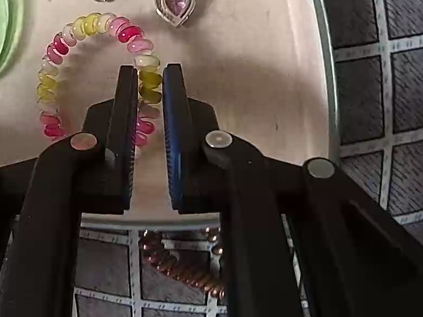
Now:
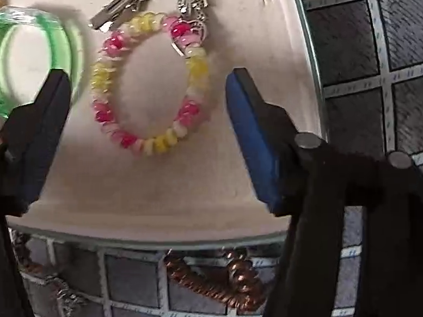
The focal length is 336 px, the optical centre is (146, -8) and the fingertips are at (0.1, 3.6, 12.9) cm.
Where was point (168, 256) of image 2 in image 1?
[144, 238]
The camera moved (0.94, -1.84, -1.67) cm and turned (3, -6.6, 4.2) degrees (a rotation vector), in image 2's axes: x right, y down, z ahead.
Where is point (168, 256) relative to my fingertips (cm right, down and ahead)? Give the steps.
Match in image 1: (144, 238)
Lens distortion: too large to triangulate
Depth: about 12.8 cm
Right of the camera: about 1.1 cm
Down from the camera: about 13.2 cm
From the fingertips = (right, down, depth) - fingertips = (1.1, 13.2, 12.8) - (0.1, 3.6, 12.9) = (1.0, 9.6, -0.1) cm
Between the fingers? no
